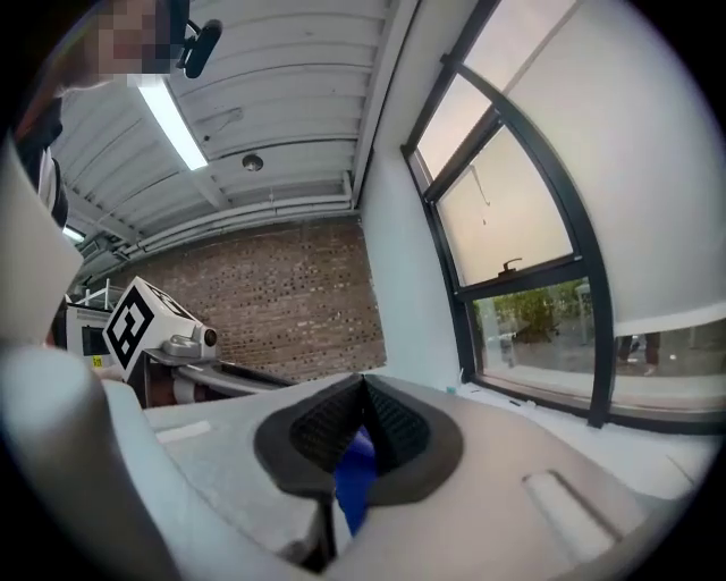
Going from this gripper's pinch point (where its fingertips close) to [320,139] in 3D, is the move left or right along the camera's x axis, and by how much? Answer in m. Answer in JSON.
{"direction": "left", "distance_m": 0.472}

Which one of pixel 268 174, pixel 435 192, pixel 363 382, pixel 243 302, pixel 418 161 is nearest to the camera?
pixel 363 382

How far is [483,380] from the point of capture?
3.205ft

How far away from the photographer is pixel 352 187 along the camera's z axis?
6.917ft

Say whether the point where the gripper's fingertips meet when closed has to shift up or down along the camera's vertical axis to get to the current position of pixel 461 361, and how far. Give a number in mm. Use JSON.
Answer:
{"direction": "down", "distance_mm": 484}

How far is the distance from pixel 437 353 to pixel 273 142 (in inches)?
97.61

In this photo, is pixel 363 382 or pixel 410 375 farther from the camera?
pixel 410 375

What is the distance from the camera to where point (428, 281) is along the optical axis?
124.4 centimetres

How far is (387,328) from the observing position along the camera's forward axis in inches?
79.85

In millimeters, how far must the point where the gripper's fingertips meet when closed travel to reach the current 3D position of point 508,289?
1039

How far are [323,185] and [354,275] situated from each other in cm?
135.3

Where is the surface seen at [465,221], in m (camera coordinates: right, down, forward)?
(0.699, -0.481, 1.048)

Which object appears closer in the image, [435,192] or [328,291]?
[435,192]

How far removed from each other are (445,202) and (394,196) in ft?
1.40

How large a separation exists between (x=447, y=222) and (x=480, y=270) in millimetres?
475

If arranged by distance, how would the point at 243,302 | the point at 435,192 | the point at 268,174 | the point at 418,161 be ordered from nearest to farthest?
the point at 435,192 < the point at 418,161 < the point at 268,174 < the point at 243,302

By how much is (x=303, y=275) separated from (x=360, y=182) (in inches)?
56.14

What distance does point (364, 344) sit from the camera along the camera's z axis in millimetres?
2172

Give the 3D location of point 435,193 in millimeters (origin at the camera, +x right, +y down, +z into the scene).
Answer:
(548, -767, 1189)

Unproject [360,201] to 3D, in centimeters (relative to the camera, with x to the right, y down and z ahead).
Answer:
(-7.7, -131.0, 233.9)

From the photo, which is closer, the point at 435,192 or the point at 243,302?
the point at 435,192

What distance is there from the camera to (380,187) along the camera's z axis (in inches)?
62.04

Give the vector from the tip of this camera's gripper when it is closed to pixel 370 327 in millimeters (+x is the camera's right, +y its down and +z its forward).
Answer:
(72, 431, 2114)

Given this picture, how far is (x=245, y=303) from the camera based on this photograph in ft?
6.38

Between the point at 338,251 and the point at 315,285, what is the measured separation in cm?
56.1

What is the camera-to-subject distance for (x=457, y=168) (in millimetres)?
921

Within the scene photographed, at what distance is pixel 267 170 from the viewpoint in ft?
5.33
